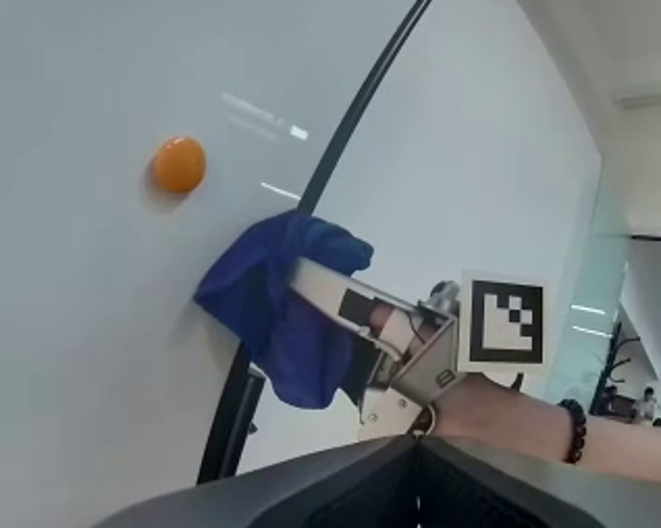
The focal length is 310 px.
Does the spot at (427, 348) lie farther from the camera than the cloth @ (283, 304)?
no
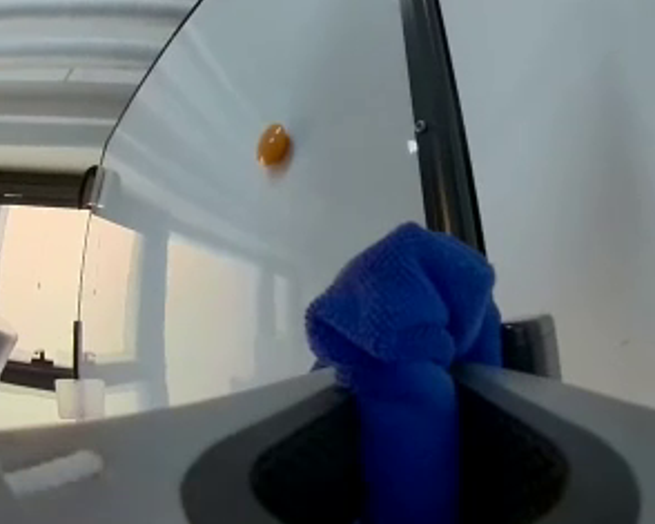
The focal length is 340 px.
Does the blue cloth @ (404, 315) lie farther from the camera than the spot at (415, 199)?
no
